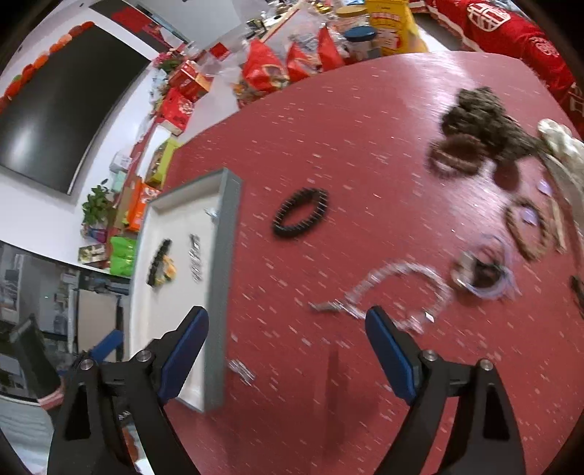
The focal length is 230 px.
Operator: What is the true 3D distance from the point at column 435, row 86 to the shallow grey tray seen at column 223, row 263, in m? Tell me briefly.
Robot: 0.35 meters or so.
Operator: What is the true 3D distance from the point at column 216, row 413 to the point at column 376, row 275, in m? Tell me briefly.
Robot: 0.25 meters or so.
Operator: What is the true 3D distance from the point at column 419, row 201 to the point at column 378, row 287, in m? Tell me briefly.
Robot: 0.09 meters or so.
Operator: What is the true 3D distance from the point at column 138, row 83 to the point at column 415, row 359, in m? Tell me briefly.
Robot: 2.92 meters or so.
